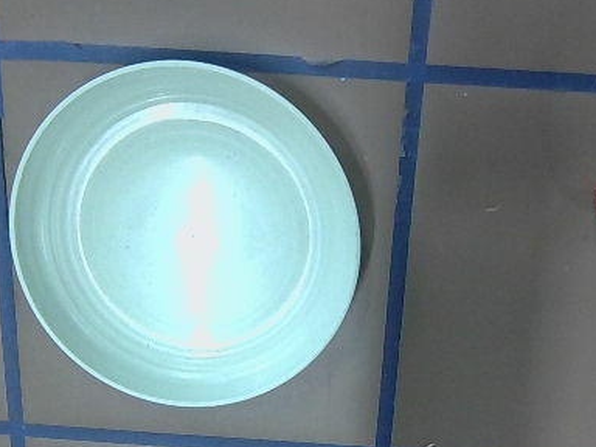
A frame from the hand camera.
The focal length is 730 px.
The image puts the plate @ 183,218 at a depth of 416 mm.
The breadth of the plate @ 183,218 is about 194 mm.
